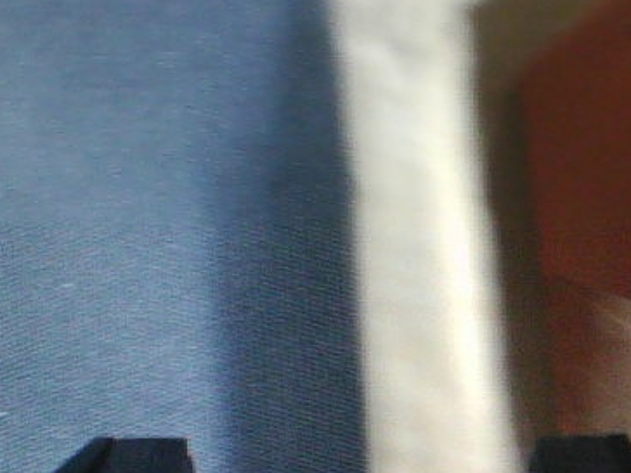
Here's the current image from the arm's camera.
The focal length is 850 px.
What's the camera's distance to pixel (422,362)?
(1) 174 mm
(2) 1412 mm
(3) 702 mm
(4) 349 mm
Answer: (1)
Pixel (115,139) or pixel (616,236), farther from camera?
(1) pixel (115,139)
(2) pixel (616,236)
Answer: (1)
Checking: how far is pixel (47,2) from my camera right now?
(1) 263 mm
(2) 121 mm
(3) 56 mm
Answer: (1)
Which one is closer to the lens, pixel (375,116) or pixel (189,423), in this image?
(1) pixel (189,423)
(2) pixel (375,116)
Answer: (2)
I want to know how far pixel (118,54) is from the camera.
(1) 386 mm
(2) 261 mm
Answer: (2)
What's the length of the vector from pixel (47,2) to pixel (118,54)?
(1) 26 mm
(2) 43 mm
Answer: (1)
